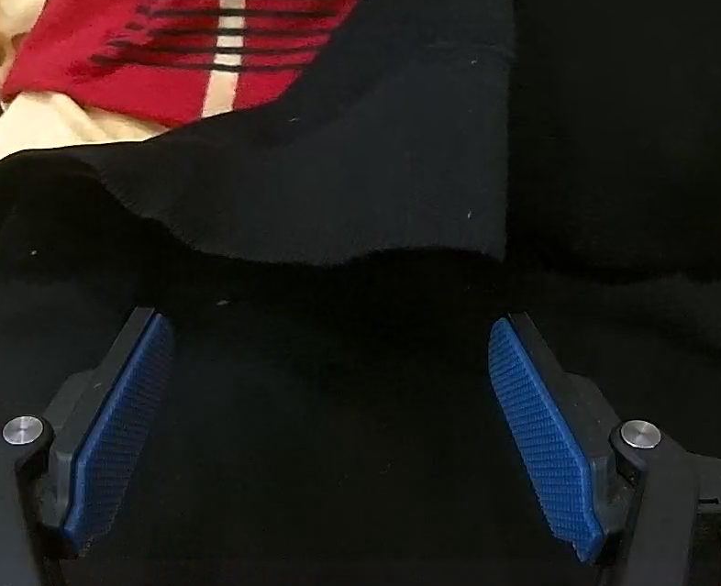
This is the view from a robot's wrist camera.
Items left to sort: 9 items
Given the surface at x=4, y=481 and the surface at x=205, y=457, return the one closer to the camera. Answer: surface at x=4, y=481
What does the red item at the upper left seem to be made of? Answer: It seems to be made of fabric.
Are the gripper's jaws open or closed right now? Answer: The gripper is open, with a wide gap between its jaws.
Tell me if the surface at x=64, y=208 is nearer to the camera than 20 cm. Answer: Yes.
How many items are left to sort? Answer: There are 9 items left to sort.
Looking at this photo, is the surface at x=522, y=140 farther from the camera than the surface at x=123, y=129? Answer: No.
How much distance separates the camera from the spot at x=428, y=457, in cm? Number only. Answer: 14.9
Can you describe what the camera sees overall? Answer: Two gripper fingers with blue ridged pads reach in from the lower left and right over a very dark surface. Beyond them lies a dark piece of fabric, with red and cream material showing at the upper left. The red part has thin black lines and a pale stripe.
